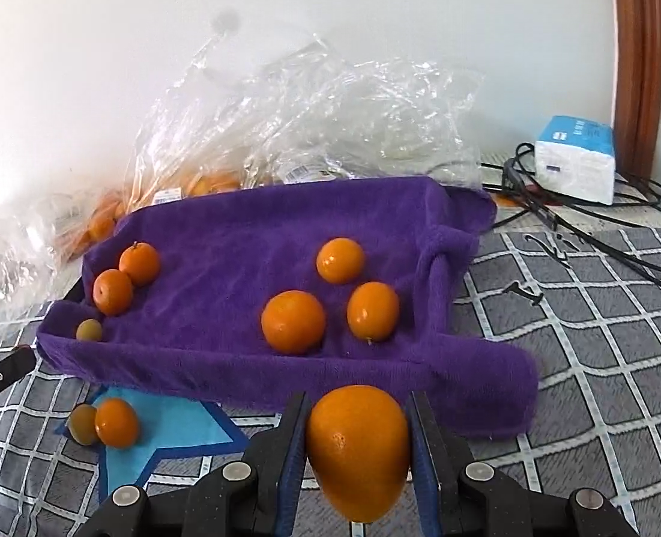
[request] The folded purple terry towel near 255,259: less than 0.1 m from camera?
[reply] no
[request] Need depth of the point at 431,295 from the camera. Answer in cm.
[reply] about 20.3 cm
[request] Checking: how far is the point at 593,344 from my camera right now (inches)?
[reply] about 7.1 in
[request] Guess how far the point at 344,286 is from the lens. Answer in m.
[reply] about 0.258 m
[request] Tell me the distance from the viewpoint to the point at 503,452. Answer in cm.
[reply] about 14.8 cm
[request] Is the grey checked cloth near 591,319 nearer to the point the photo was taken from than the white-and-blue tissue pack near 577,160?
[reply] yes
